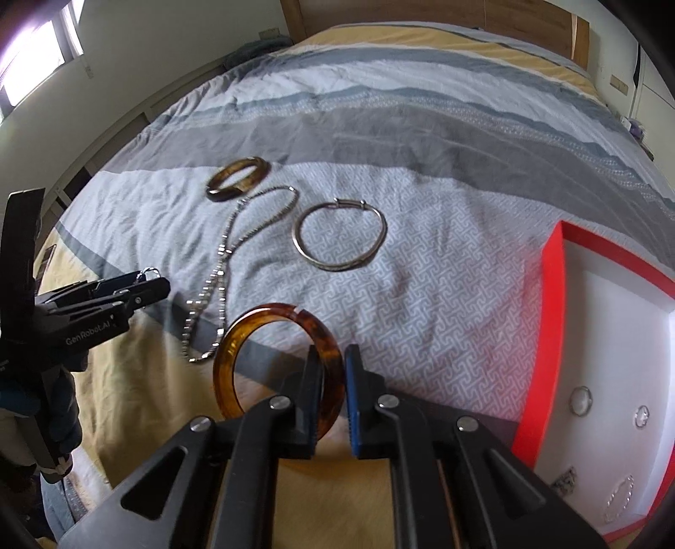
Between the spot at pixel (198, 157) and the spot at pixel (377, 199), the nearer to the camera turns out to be the spot at pixel (377, 199).
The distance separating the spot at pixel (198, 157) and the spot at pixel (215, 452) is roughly 16 in.
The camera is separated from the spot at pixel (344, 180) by 9 in.
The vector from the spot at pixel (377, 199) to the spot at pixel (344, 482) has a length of 8 in.
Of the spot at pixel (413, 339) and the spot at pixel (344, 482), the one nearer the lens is the spot at pixel (344, 482).
